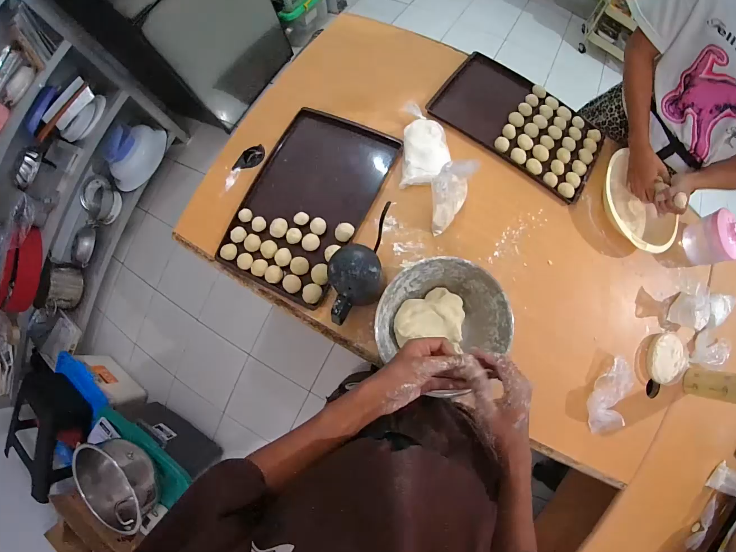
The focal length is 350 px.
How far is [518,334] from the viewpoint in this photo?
1.973 ft

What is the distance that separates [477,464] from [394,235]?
41.6cm

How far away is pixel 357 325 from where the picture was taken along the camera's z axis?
0.613 m

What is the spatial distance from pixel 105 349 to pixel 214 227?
1.437 meters

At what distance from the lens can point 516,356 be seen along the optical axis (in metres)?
0.598

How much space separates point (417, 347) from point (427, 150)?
376 millimetres

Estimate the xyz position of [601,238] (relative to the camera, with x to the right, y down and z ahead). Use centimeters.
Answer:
(49.0, -9.2, 60.6)

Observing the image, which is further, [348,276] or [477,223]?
[477,223]

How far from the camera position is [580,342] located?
582 mm

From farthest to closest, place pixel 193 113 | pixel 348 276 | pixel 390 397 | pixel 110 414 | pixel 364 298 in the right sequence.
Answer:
pixel 193 113 > pixel 110 414 > pixel 364 298 > pixel 348 276 > pixel 390 397

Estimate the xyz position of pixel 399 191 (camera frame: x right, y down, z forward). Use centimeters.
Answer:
(5.9, -16.4, 65.4)

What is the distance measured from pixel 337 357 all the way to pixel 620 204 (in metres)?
1.128

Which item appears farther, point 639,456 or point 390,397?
point 639,456

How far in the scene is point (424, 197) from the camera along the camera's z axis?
0.653 metres

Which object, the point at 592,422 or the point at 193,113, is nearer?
the point at 592,422

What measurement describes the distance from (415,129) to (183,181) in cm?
132.8

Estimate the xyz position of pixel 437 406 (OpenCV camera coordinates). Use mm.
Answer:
(111, 208, 518)

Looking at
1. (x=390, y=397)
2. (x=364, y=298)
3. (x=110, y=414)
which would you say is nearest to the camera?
(x=390, y=397)

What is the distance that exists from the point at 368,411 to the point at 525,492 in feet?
0.770

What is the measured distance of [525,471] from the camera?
35.1cm

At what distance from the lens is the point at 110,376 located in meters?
1.209

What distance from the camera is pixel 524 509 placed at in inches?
13.18

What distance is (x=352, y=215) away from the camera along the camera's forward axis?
0.637m
